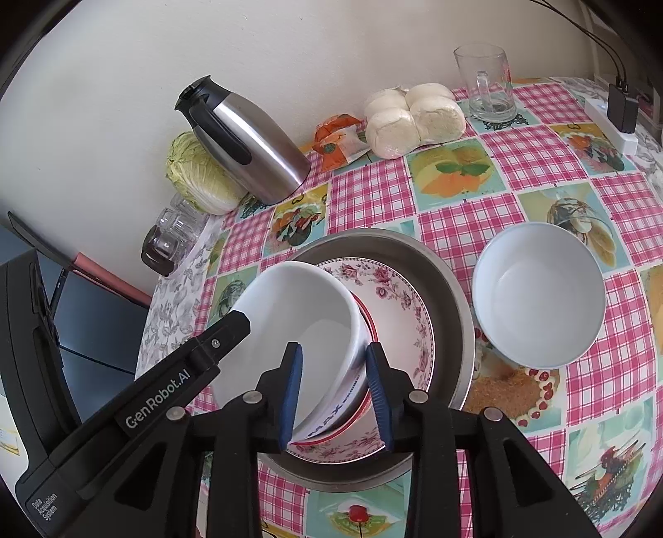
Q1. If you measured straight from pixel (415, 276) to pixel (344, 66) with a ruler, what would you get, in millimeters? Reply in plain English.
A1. As the crow flies, pixel (415, 276) to pixel (344, 66) is 459 mm.

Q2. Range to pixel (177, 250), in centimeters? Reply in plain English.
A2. The camera sees pixel (177, 250) at a depth of 61.2 cm.

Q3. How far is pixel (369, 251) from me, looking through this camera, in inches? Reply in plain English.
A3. In this image, the depth of pixel (369, 251) is roughly 9.1 in.

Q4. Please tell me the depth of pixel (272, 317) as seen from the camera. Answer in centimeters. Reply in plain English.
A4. Looking through the camera, pixel (272, 317) is about 19.5 cm away.

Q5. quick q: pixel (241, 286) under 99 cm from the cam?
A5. Yep

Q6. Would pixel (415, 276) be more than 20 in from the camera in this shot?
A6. Nope

